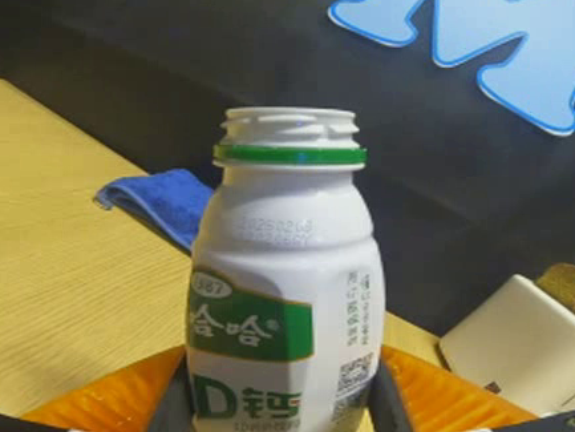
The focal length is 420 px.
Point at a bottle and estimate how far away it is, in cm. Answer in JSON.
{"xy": [283, 291], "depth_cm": 9.6}
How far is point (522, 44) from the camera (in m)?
0.440
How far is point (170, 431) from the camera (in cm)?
9.5
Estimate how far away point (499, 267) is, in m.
0.500
